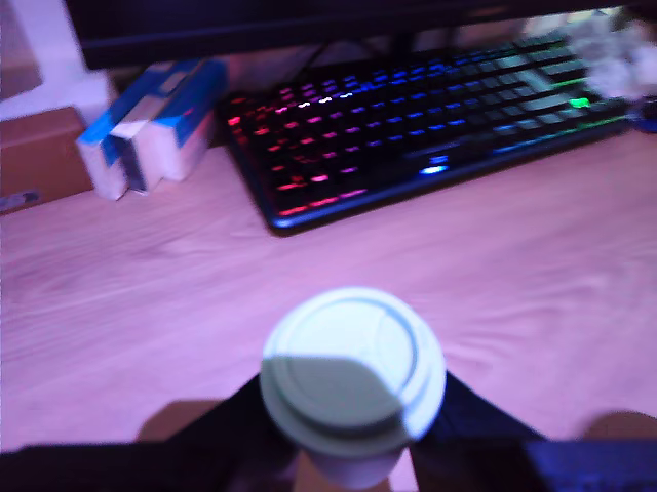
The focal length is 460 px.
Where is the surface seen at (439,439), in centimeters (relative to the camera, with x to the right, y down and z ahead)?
(2.0, 3.5, 8.5)

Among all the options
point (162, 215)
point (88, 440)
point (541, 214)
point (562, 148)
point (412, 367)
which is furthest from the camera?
point (562, 148)

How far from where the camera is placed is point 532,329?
0.994 feet

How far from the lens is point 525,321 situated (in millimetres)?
307

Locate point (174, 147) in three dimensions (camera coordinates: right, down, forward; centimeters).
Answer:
(-11.3, -7.4, 33.2)

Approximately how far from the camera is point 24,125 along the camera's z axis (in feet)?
0.993

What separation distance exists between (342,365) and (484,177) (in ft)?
1.127

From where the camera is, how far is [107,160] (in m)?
0.316

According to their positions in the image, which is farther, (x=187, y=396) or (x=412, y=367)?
(x=187, y=396)

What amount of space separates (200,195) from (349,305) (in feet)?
0.925

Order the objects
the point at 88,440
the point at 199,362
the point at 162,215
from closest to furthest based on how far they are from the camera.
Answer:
the point at 88,440, the point at 199,362, the point at 162,215

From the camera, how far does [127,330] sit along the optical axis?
0.912 ft

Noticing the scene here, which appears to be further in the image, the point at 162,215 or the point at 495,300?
the point at 162,215

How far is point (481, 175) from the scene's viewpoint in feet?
1.296

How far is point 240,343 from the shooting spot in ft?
0.916

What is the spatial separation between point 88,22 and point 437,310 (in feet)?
0.850

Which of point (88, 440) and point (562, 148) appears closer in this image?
point (88, 440)

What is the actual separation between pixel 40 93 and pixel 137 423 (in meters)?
0.244

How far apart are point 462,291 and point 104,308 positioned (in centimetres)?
23.2

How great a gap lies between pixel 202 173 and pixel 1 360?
7.21 inches

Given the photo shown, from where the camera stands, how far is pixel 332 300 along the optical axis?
0.096 metres

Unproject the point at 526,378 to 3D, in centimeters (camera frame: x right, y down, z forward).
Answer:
(11.7, 7.8, 28.1)

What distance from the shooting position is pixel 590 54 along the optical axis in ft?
1.571
